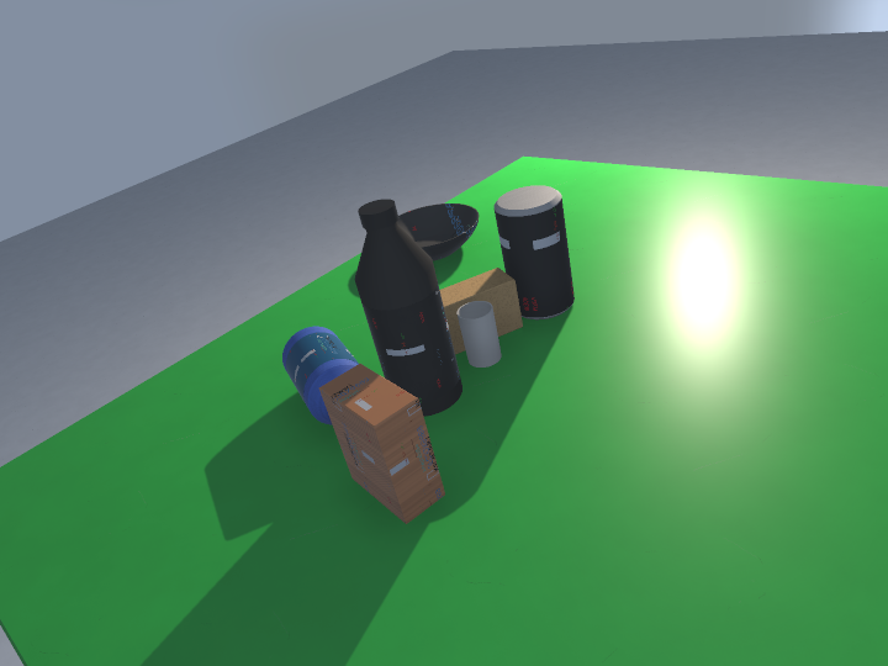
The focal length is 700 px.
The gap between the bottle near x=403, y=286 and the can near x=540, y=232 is 10.8 centimetres.
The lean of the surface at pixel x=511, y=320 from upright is 0°.
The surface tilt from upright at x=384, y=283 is 28°.
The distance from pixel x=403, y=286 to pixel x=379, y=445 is 13.8 centimetres.
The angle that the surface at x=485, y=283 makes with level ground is 1°.
